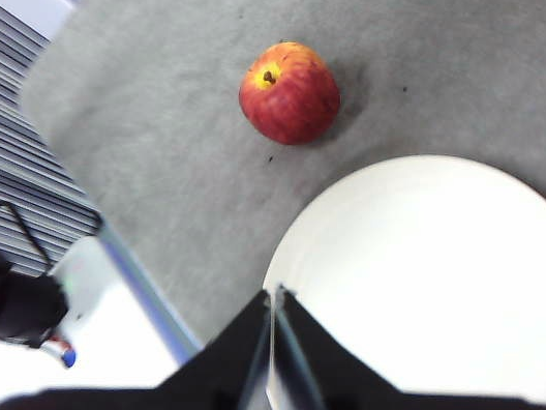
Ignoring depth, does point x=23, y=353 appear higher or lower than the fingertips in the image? lower
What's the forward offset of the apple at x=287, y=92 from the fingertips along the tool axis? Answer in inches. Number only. 8.8
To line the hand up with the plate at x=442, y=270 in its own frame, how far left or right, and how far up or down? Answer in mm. right 104 / down 71
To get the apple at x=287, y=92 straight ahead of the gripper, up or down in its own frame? up
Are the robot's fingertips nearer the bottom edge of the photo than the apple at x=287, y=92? yes
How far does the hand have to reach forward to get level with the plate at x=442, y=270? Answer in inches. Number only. 5.8
